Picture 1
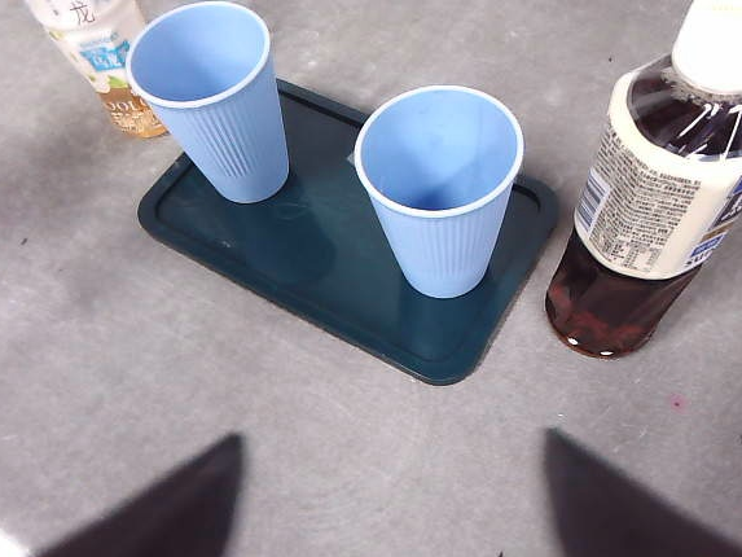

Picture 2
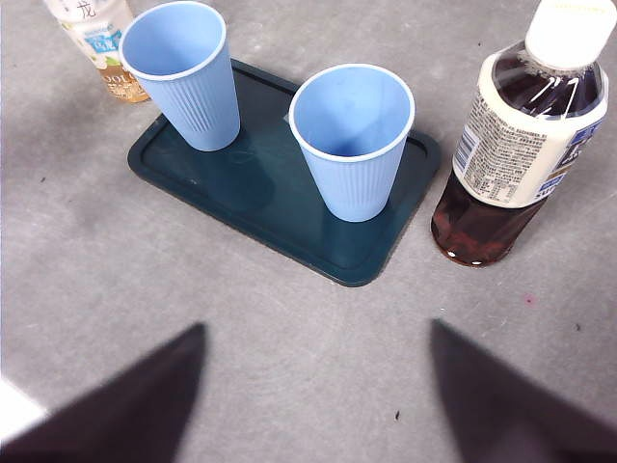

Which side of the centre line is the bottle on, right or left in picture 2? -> Right
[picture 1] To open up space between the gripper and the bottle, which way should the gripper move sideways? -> Left
